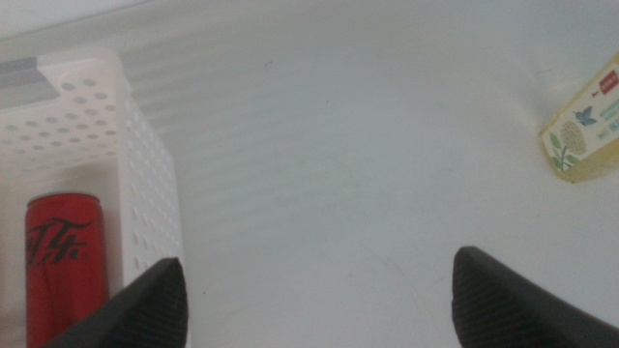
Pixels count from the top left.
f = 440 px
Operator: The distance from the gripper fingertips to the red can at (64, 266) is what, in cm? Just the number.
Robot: 26.9
